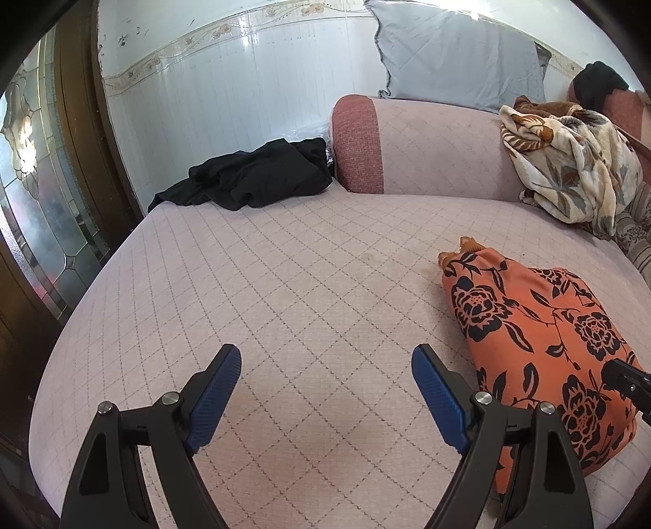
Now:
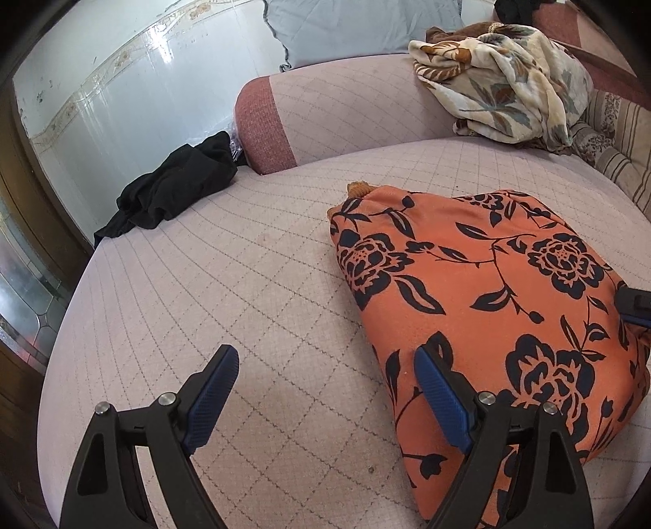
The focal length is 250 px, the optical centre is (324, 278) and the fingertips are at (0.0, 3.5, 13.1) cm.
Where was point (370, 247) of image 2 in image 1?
[483, 295]
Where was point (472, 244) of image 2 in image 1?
[541, 308]
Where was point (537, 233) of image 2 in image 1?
[580, 309]
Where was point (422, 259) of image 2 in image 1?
[516, 313]
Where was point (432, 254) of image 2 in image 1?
[520, 310]
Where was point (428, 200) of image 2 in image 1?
[514, 266]
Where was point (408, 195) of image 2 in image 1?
[504, 260]
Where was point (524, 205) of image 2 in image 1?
[575, 285]
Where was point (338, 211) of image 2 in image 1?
[457, 259]
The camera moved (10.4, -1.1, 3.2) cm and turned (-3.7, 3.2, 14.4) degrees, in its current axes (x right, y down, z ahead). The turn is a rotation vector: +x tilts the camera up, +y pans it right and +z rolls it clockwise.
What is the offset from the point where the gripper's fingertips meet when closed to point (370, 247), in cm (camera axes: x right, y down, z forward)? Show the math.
In image 1: (483, 295)
Lens distortion: too large to triangulate
Depth by eye ≈ 17.7 cm
Right of the camera = (x - centre x) * depth / focal length = (370 - 324) * 17.7 / 250 = 3.3 cm
Down from the camera = (y - centre y) * depth / focal length = (247 - 278) * 17.7 / 250 = -2.2 cm
From the fingertips = (right, down, depth) - fingertips = (3.3, -2.2, 17.7) - (0.0, 3.5, 13.1) = (3.3, -5.7, 4.6) cm
Would closing now pinch that exact spot? no
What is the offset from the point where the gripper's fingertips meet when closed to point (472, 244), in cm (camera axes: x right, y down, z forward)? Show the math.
In image 1: (541, 308)
Lens distortion: too large to triangulate
Depth by eye ≈ 17.4 cm
Right of the camera ≈ 11.9 cm
Down from the camera ≈ -2.8 cm
From the fingertips = (right, down, depth) - fingertips = (11.9, -2.8, 17.4) - (0.0, 3.5, 13.1) = (11.9, -6.3, 4.3) cm
Would closing now pinch that exact spot? no
